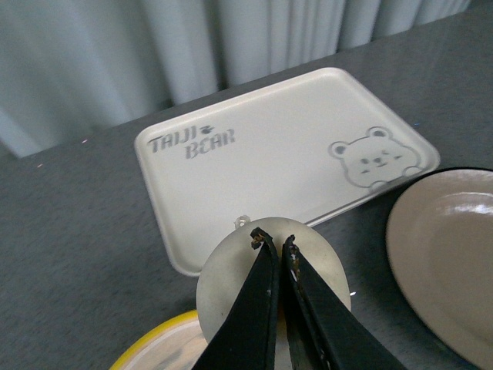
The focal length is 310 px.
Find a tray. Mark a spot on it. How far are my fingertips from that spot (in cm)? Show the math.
Where the fingertips would meet: at (273, 254), depth ≈ 10.2 cm
Tray: at (303, 148), depth ≈ 45.8 cm
Ahead = object depth - fingertip depth = 45.8 - 10.2 = 35.6 cm
Right of the fingertips ≈ 7.7 cm
Down from the fingertips ≈ -8.3 cm
Distance = √(ahead² + right² + down²) = √(35.6² + 7.7² + (-8.3)²) = 37.4 cm
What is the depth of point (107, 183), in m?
0.45
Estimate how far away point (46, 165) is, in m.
0.48
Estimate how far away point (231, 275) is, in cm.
10.3
